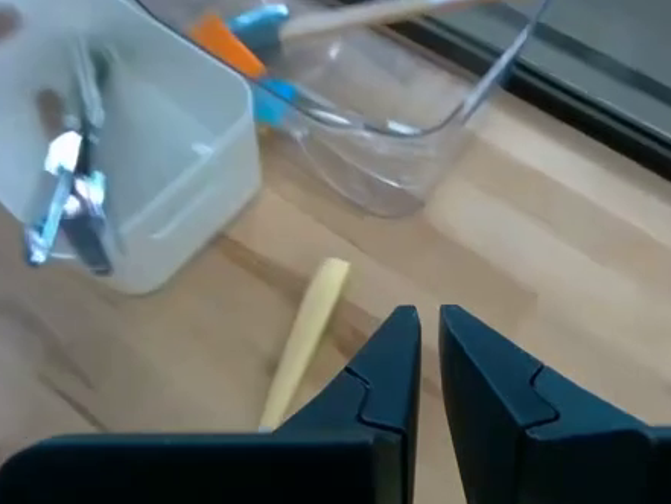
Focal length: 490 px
Prompt: Tell me how far into the scene the surface at <525, 6> sits, measured from the camera. Measure in inches.
Response: 11.6 inches

Prompt: Along the viewing direction, how far away is the metal utensil at <70, 197> in inches?
Response: 10.6 inches

Prompt: Give me the range from the camera to the yellow-handled knife at <305, 338>. Measure in inches.
Response: 11.8 inches

Prompt: Which is at less depth: the dish at <136, 145> or the surface at <262, 379>?
Response: the surface at <262, 379>

Prompt: Estimate the camera's range to the surface at <528, 172>. Measure in inches.
Response: 13.8 inches

Prompt: Could you work out the distance between the metal utensil at <70, 197> and the yellow-handled knife at <305, 338> in inches?
Response: 5.7 inches

